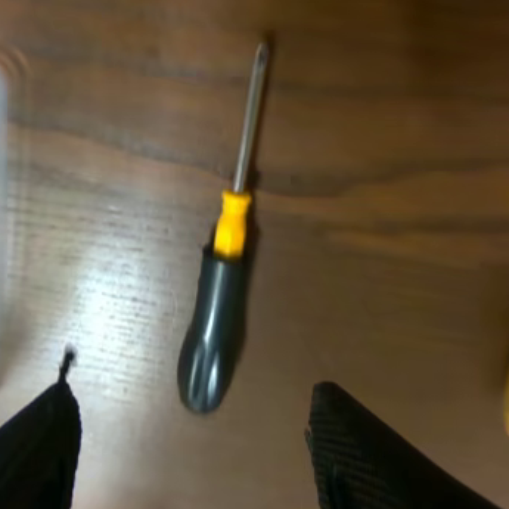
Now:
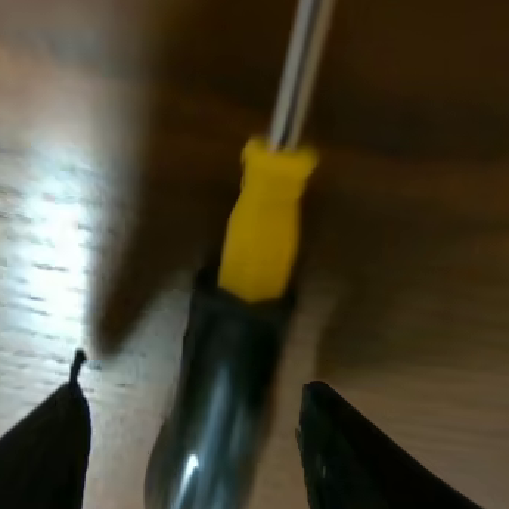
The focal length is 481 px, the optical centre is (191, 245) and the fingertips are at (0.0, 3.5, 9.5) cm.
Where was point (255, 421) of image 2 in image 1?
[237, 315]
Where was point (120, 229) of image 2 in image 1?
[169, 229]
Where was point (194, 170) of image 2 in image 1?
[202, 202]
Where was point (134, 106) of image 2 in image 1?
[177, 174]
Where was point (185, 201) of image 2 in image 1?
[199, 215]
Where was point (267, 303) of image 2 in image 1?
[236, 259]
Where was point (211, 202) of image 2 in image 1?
[210, 216]
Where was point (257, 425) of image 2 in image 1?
[238, 317]
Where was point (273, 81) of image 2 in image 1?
[235, 162]
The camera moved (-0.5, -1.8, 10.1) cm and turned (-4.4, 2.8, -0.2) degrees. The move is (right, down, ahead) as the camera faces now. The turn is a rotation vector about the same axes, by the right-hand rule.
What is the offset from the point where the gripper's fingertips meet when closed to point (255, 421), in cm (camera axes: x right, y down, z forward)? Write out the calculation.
In image 1: (237, 315)
Lens distortion: small
Without the rotation = (237, 315) rotated by (4.4, -2.8, 0.2) degrees = (213, 278)
Shift in y = 278 - 421 = -143 px
Pixels from centre = 278 - 245 = 33 px
Depth = (focal length × move down - pixels from centre × move ahead) / shift = (481 × (-1.8) - 33 × 10.1) / (-143) = (-865.8 - 333.3) / (-143) = -1199.1 / (-143) = 8.4 cm
Right of the camera = (x - centre x) × depth / focal length = (255 - 191) × 8.4 / 481 = 1.1 cm
Down from the camera = (y - centre y) × depth / focal length = (421 - 245) × 8.4 / 481 = 3.1 cm
From the fingertips = (right, down, depth) - fingertips = (1.1, 3.1, 8.4) - (0.0, 3.5, 9.5) = (1.1, -0.4, -1.1) cm
Between the fingers? yes
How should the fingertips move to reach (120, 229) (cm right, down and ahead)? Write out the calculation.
In image 1: (169, 229)
Lens distortion: small
Without the rotation = (169, 229) rotated by (4.4, -2.8, 0.2) degrees = (145, 192)
Shift in y = 192 - 229 = -37 px
Pixels from centre = 192 - 245 = -53 px
Depth = (focal length × move down - pixels from centre × move ahead) / shift = (481 × (-1.8) - (-53) × 10.1) / (-37) = (-865.8 - (-535.3)) / (-37) = -330.5 / (-37) = 8.9 cm
Right of the camera = (x - centre x) × depth / focal length = (120 - 191) × 8.9 / 481 = -1.3 cm
Down from the camera = (y - centre y) × depth / focal length = (229 - 245) × 8.9 / 481 = -0.3 cm
From the fingertips = (right, down, depth) - fingertips = (-1.3, -0.3, 8.9) - (0.0, 3.5, 9.5) = (-1.3, -3.8, -0.6) cm
Between the fingers? no
